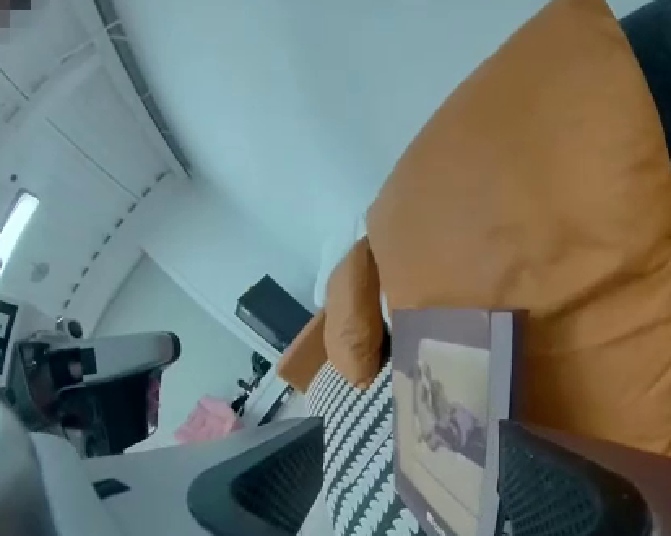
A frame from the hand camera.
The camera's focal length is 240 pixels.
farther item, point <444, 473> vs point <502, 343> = point <444, 473>
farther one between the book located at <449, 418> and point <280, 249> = point <280, 249>
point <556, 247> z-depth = 115 mm
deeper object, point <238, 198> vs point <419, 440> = point <238, 198>
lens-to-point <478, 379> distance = 128 mm
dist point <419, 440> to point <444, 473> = 44 mm
